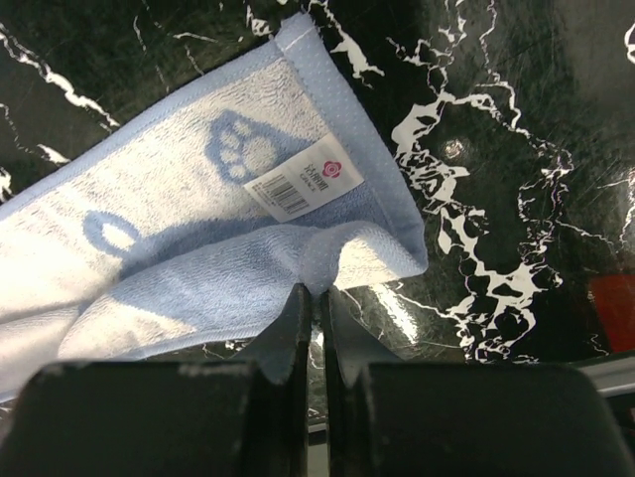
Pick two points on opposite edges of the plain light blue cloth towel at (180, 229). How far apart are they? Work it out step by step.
True span ≈ 12.3 cm
Opposite edges: (139, 116), (221, 339)
Span in pixels = sqrt((221 - 139)^2 + (339 - 116)^2) = 238 px
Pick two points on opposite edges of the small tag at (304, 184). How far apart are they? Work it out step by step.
True span ≈ 2.8 cm
Opposite edges: (289, 159), (318, 206)
Span in pixels = sqrt((318 - 289)^2 + (206 - 159)^2) = 55 px
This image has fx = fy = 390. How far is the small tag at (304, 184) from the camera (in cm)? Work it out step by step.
Distance from the camera = focal length * true span / span in pixels = 390 * 2.8 / 55 = 19.9 cm
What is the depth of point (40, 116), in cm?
18.1
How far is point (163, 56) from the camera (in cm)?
15.8
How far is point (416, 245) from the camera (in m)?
0.19
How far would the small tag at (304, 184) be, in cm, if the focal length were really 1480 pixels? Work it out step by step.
Distance from the camera = focal length * true span / span in pixels = 1480 * 2.8 / 55 = 75.3 cm
